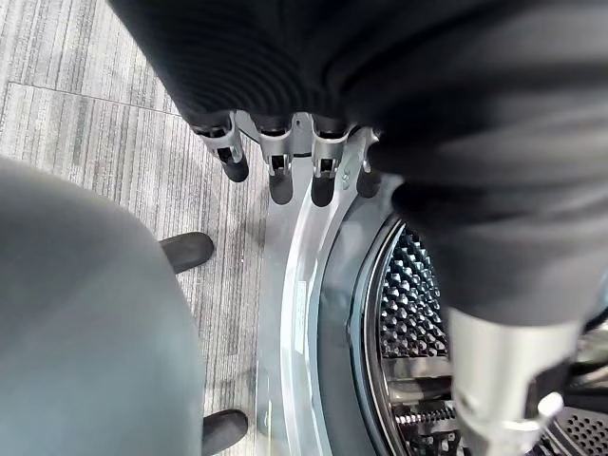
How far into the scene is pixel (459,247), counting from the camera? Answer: 3.4 inches.
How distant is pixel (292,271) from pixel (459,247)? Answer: 12.0 inches.
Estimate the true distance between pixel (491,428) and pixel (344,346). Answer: 8.0 inches.
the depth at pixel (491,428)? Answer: 5.0 inches.
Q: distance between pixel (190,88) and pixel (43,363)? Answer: 3.9 inches.
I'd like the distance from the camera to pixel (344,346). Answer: 12.7 inches.
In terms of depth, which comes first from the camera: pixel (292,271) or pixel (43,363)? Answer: Pixel (43,363).
